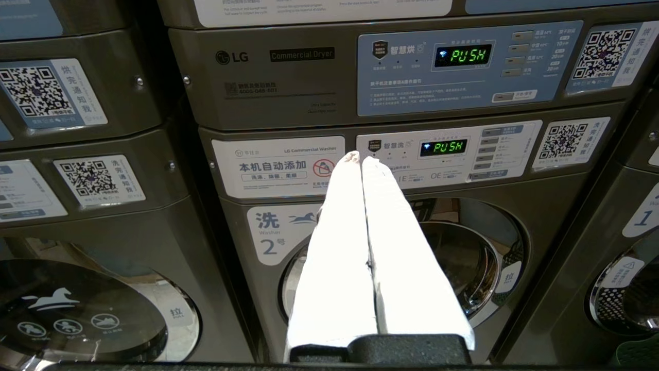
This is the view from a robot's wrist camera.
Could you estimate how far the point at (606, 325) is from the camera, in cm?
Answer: 85.1 cm
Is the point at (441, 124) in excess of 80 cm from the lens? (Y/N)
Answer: N
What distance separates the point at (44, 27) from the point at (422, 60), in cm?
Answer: 42.6 cm
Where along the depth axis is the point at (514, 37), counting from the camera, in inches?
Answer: 15.9 in
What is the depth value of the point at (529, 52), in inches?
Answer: 16.4 in
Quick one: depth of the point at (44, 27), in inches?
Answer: 14.4 in
